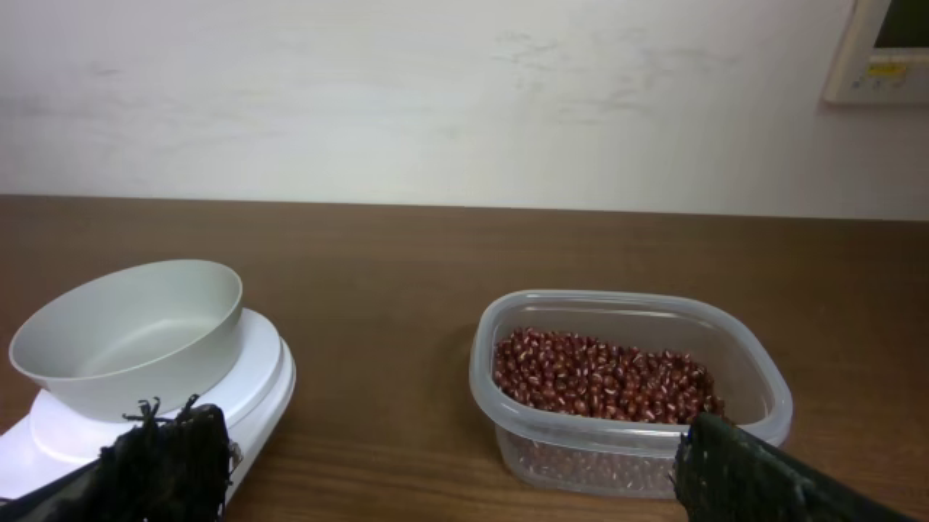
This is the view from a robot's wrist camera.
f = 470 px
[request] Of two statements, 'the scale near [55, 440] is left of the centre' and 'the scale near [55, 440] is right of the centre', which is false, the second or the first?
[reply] the second
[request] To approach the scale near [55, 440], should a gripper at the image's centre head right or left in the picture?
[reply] left
